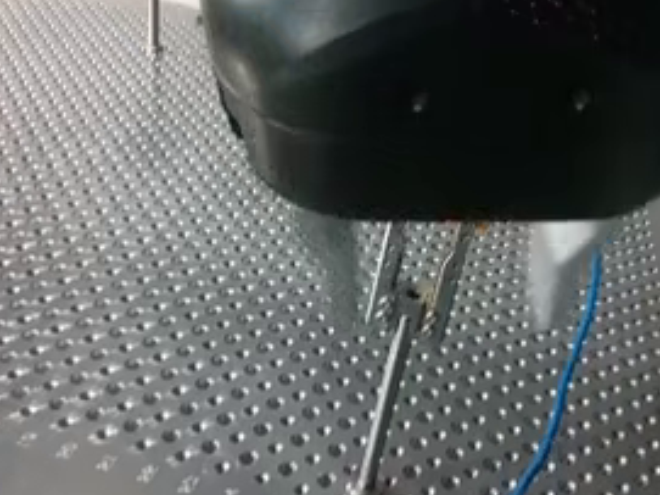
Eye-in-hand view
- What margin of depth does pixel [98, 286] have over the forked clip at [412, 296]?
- Approx. 171 mm
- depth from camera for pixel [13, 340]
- Approx. 415 mm
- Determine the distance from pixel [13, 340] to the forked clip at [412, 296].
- Approx. 240 mm
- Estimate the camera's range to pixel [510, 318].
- Approx. 489 mm
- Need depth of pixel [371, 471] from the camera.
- Approx. 344 mm
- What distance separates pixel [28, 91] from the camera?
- Approx. 673 mm
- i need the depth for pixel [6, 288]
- Approx. 449 mm
